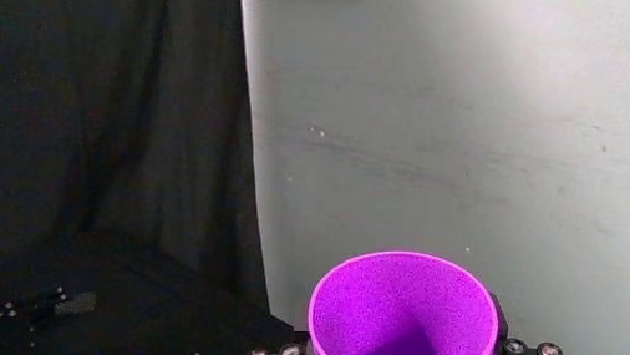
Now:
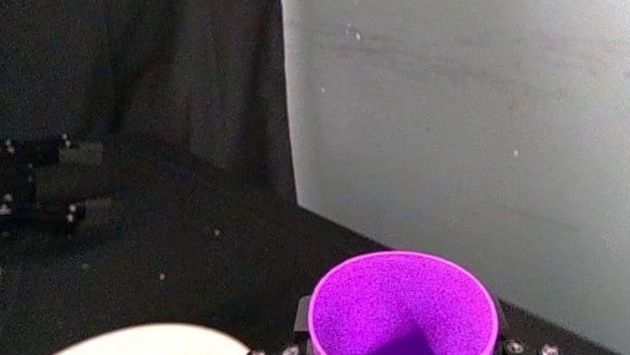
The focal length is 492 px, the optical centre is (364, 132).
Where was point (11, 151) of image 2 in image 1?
[13, 315]
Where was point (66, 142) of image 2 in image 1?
[62, 296]
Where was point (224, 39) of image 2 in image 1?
[195, 136]
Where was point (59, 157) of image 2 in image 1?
[55, 311]
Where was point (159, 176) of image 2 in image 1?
[138, 288]
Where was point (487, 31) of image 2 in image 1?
[439, 142]
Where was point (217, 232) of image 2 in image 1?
[198, 354]
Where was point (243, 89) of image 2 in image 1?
[213, 182]
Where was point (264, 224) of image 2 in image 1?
[242, 344]
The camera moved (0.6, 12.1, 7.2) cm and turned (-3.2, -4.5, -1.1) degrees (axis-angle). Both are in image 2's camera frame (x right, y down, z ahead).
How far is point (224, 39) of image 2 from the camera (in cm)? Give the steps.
In image 1: (195, 136)
Lens distortion: small
Without the rotation = (195, 136) rotated by (3.2, 4.5, 1.1) degrees = (237, 106)
Parallax in y = 106 - 39 = 67 px
Pixels from centre = 106 - 132 = -26 px
Depth = (focal length * move down - pixels from centre * move ahead) / parallax = (492 * 12.1 - (-26) * 7.2) / 67 = (5953.2 - (-187.2)) / 67 = 6140.4 / 67 = 91.6 cm
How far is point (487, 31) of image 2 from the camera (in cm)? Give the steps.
In image 1: (439, 142)
Lens distortion: small
Without the rotation = (439, 142) rotated by (3.2, 4.5, 1.1) degrees = (479, 116)
Parallax in y = 116 - 31 = 85 px
Pixels from centre = 116 - 132 = -16 px
Depth = (focal length * move down - pixels from centre * move ahead) / parallax = (492 * 12.1 - (-16) * 7.2) / 85 = (5953.2 - (-115.2)) / 85 = 6068.4 / 85 = 71.4 cm
